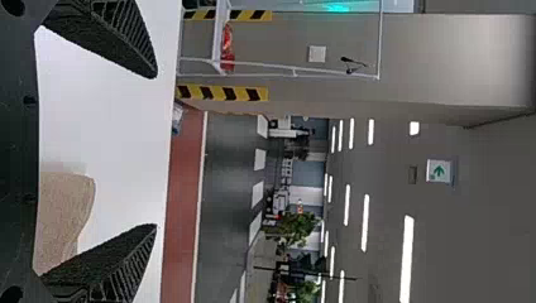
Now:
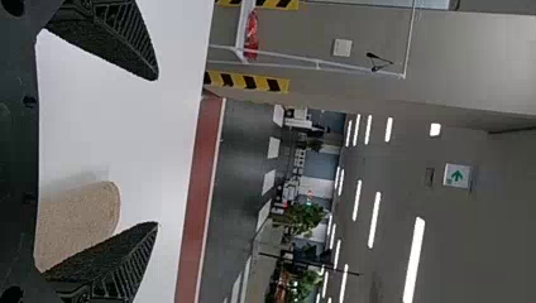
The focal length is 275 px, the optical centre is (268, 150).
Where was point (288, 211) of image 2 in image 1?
[280, 222]
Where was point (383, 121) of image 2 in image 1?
[365, 124]
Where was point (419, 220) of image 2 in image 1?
[408, 218]
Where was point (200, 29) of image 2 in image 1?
[167, 36]
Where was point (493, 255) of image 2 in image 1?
[481, 245]
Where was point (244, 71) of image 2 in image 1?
[223, 83]
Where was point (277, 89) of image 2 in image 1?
[257, 98]
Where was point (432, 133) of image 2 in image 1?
[412, 132]
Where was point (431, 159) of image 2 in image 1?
[413, 158]
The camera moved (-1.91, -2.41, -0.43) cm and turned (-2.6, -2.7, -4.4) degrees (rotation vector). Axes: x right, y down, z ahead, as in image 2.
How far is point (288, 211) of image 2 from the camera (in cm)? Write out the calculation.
Same point in image 1: (280, 222)
Lens distortion: small
Without the rotation = (280, 222) rotated by (2.6, 2.7, 4.4) degrees = (288, 210)
Parallax in y = 210 − 211 = -1 px, too small to triangulate
Depth by eye ≈ 911.8 cm
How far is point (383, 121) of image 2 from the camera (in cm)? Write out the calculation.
Same point in image 1: (365, 124)
Lens distortion: small
Without the rotation = (365, 124) rotated by (2.6, 2.7, 4.4) degrees = (383, 119)
Parallax in y = 119 − 121 = -2 px, too small to triangulate
Depth by eye ≈ 669.3 cm
